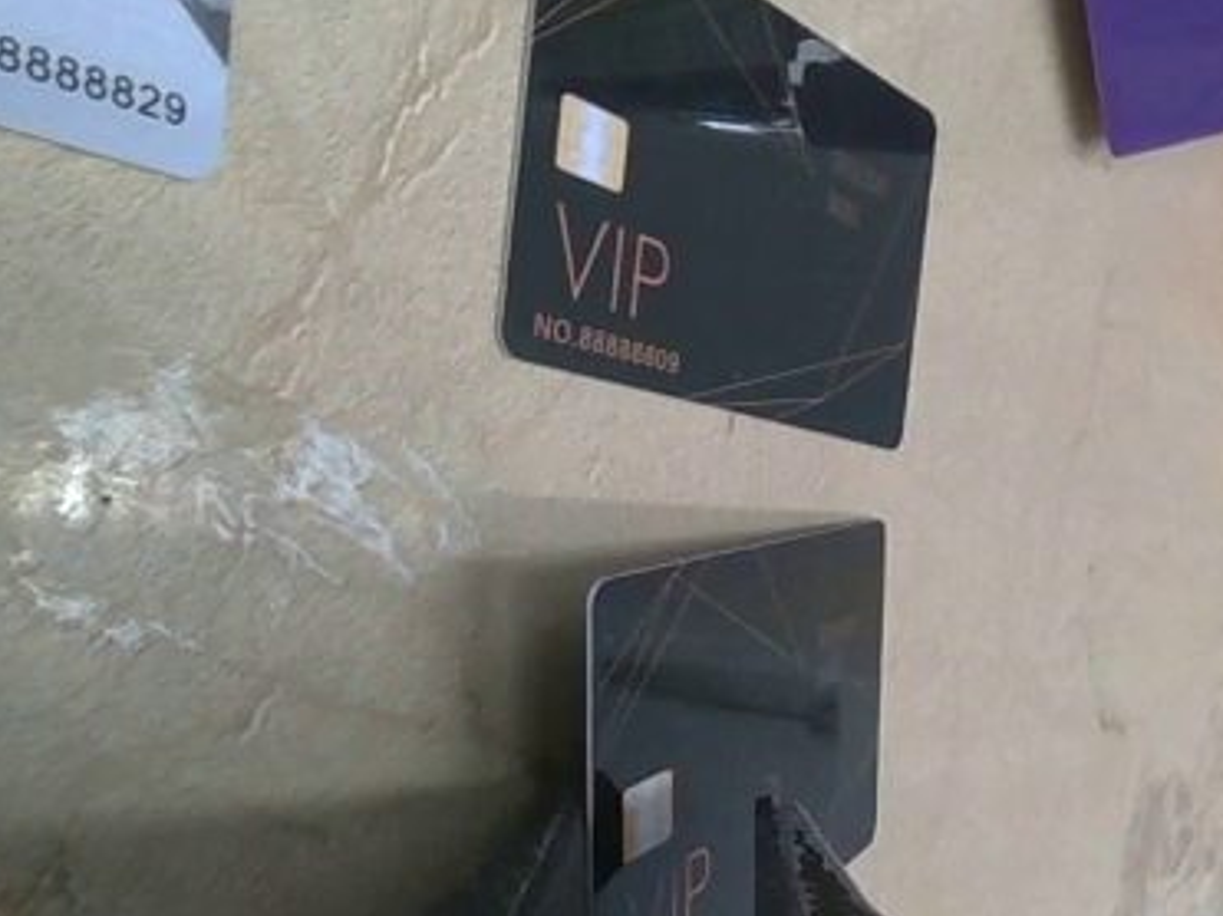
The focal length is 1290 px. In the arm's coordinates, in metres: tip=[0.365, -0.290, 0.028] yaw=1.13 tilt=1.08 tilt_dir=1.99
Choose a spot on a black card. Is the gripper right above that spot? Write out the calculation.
Black card: at (723, 189)
Going straight down, the gripper lands at: (628, 816)
Error right in the image: about 0.025 m
Error up in the image: about 0.077 m
Image right, in the arm's axes = (cos(yaw), sin(yaw)) = (cos(1.13), sin(1.13)) = (0.427, 0.904)
Image up, in the arm's axes = (-sin(yaw), cos(yaw)) = (-0.904, 0.427)
Move = error right * image right + error up * image up = 0.025 * (0.427, 0.904) + 0.077 * (-0.904, 0.427) = (-0.059, 0.055) m
New position = tip + move = (0.365, -0.290) + (-0.059, 0.055) = (0.306, -0.235) m
Distance to move = sqrt((-0.059)^2 + 0.055^2) = 0.081 m
Lined up (within 0.02 m)? 0.081 >= 0.02, so no
